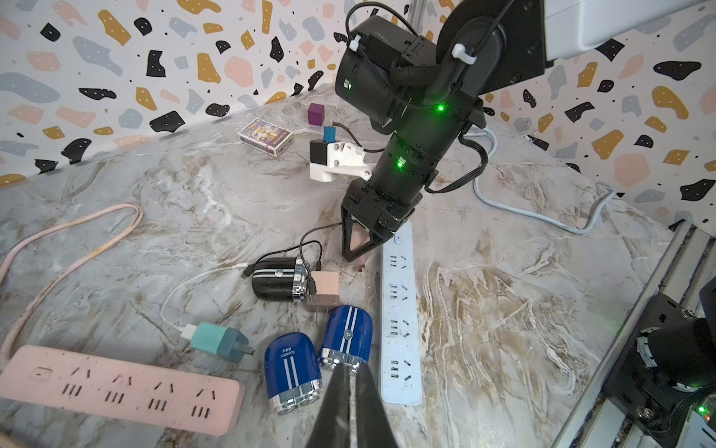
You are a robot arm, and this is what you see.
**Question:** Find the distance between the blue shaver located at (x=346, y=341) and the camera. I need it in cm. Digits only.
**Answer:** 28.1

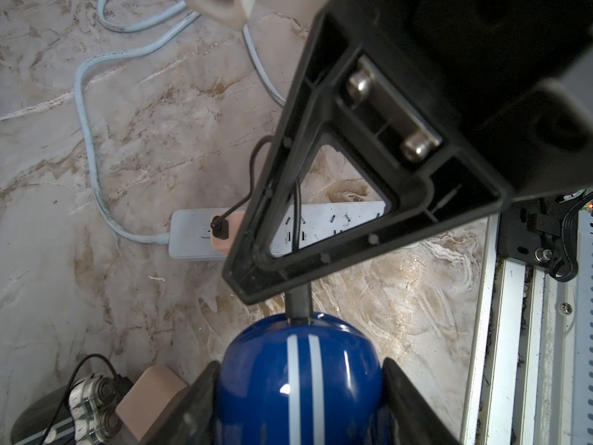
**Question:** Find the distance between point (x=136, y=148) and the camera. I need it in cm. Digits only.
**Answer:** 28.7

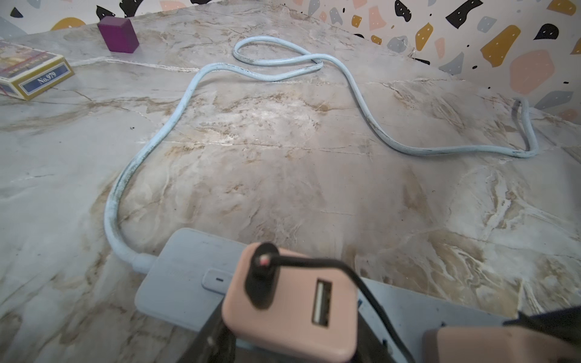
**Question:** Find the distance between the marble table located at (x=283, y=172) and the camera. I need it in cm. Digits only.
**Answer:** 18.7

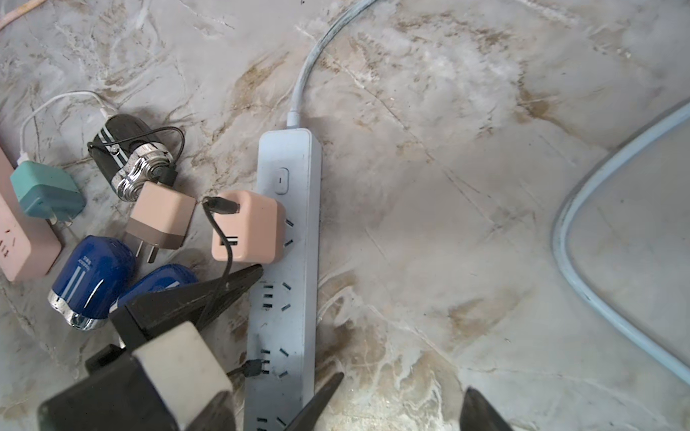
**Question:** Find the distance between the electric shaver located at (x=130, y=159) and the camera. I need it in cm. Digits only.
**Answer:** 28.5

